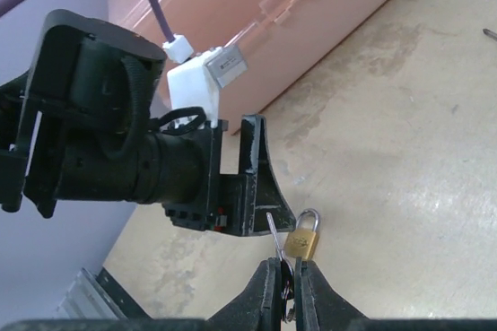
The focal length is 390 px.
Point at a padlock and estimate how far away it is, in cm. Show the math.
Position in the image: (302, 238)
Endpoints: (296, 258), (312, 209)
Size in pixels = sqrt((312 - 296)^2 + (258 - 209)^2) = 52 px
True size ≈ 5.9 cm
Distance from the camera = focal length * true size / size in pixels = 390 * 5.9 / 52 = 44.2 cm
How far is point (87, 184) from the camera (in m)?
0.255
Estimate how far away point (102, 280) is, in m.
0.652
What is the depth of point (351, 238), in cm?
40.2
